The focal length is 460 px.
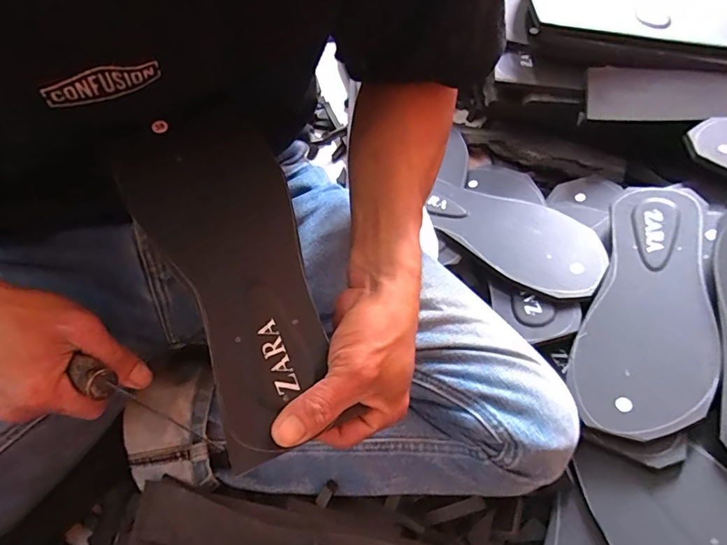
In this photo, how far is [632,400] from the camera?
1.226 ft

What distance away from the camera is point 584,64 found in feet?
1.826

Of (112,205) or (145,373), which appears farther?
(112,205)

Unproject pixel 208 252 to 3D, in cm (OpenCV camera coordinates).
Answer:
(-10.0, -1.3, 29.2)

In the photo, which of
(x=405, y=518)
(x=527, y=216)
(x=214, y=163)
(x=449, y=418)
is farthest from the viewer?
(x=527, y=216)

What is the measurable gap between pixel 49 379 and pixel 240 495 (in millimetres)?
183

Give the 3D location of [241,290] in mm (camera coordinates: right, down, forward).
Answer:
(-77, 11, 285)

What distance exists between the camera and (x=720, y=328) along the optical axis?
1.254 ft

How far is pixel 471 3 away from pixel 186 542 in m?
0.440

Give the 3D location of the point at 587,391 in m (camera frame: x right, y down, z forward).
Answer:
(0.186, 0.100, 0.388)

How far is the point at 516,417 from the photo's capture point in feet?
1.090

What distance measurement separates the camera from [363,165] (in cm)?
33.7

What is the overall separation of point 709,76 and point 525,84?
0.190 metres

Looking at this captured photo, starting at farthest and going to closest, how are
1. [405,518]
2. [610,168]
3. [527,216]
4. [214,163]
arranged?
[610,168], [527,216], [405,518], [214,163]

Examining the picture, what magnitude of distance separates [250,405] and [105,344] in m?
0.116

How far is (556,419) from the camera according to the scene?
338mm

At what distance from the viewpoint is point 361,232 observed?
1.054 feet

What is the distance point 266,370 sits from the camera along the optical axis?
27.0 centimetres

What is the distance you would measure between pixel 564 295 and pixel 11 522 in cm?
49.7

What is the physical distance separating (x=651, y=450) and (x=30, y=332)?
0.439 m

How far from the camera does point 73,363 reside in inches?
11.27

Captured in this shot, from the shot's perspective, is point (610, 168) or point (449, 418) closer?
point (449, 418)

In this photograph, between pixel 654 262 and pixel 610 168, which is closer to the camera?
pixel 654 262
